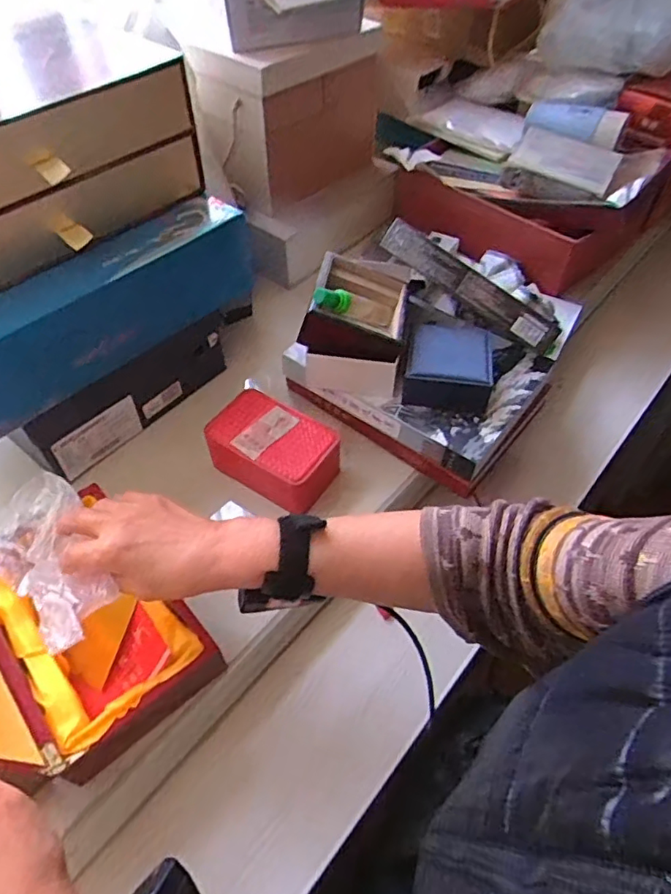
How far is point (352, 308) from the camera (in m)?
0.587
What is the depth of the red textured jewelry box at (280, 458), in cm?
60.5
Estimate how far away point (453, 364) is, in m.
0.576
